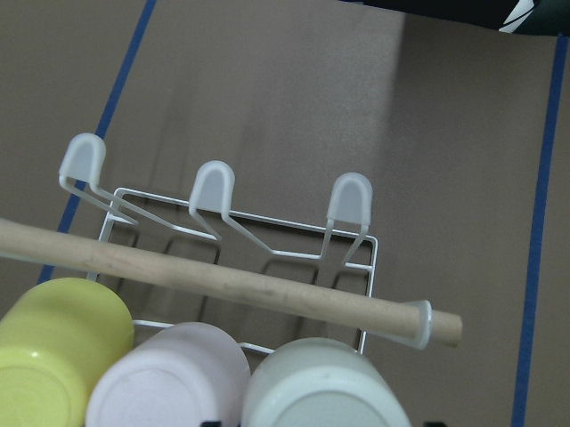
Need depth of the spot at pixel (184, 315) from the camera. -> 339 mm
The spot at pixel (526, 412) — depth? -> 318 mm
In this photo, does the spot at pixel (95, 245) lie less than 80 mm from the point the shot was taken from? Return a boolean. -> false
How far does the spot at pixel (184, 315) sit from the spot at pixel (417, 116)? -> 271 mm
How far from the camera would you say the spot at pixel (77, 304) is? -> 225 mm
